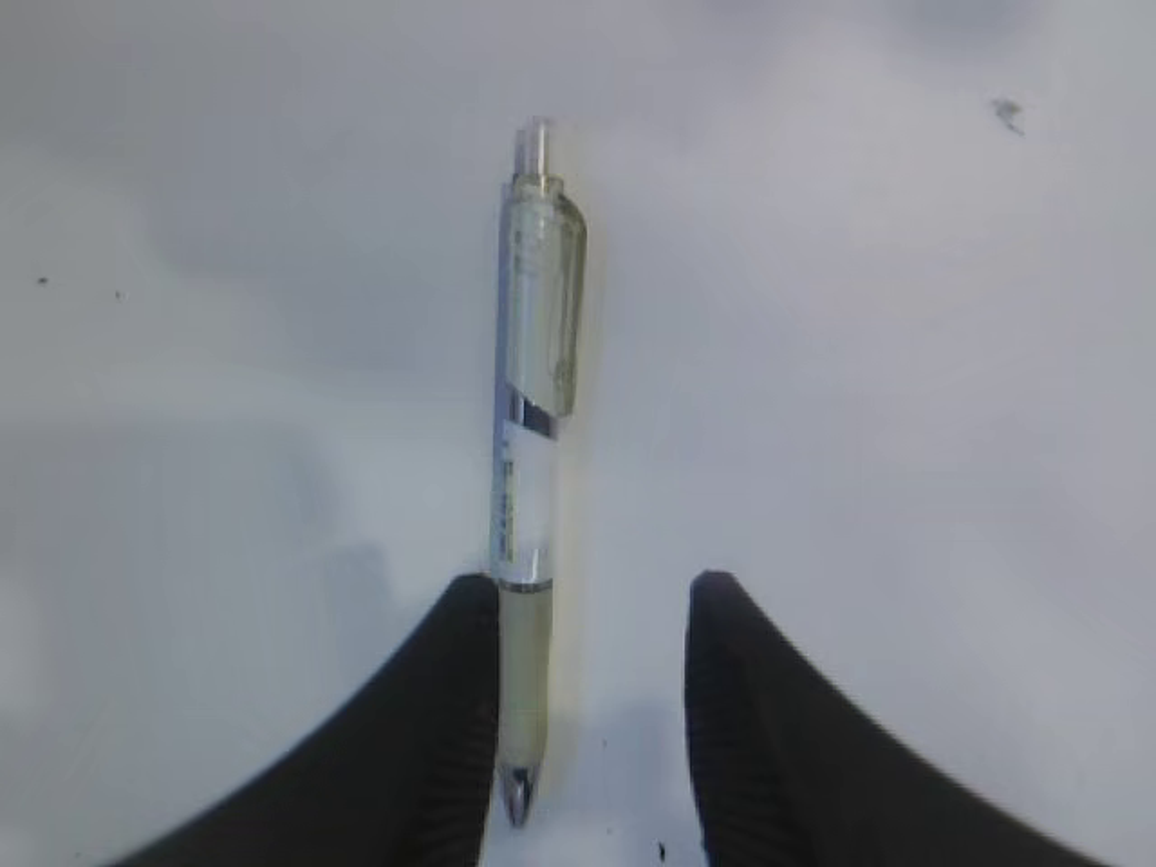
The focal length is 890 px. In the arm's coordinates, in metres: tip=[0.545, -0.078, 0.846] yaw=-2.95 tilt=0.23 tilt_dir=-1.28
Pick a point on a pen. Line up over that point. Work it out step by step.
Pen: pixel (528, 472)
Going straight down, the gripper lands at: (599, 506)
Error right in the picture ≈ -0.015 m
Error up in the picture ≈ 0.009 m
Picture right, in the arm's axes = (cos(yaw), sin(yaw)) = (cos(-2.95), sin(-2.95)) = (-0.982, -0.190)
Picture up, in the arm's axes = (-sin(yaw), cos(yaw)) = (0.190, -0.982)
Move = error right · picture right + error up · picture up = -0.015 · (-0.982, -0.190) + 0.009 · (0.190, -0.982) = (0.016, -0.006) m
New position = tip + move = (0.545, -0.078) + (0.016, -0.006) = (0.561, -0.084) m
Distance to move = √(0.016² + (-0.006)²) = 0.017 m
Lined up to begin with (within 0.02 m)? 0.017 < 0.02, so yes
